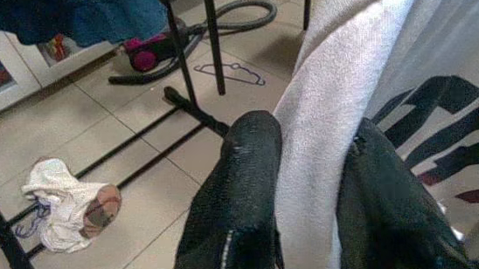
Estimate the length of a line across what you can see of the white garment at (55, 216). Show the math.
Actual size: about 22.8 cm
Edge pixels: (47, 248), (68, 169)
Size in the image = sqrt((68 - 47)^2 + (248 - 169)^2) = 82 px
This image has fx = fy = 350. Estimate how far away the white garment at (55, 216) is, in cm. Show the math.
Depth = focal length * actual size / size in the image = 350 * 22.8 / 82 = 97.3 cm
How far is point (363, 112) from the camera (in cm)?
7.7
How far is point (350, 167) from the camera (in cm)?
7.2
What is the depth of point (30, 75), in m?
1.247
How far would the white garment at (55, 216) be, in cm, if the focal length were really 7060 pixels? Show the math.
Depth = focal length * actual size / size in the image = 7060 * 22.8 / 82 = 1963.0 cm
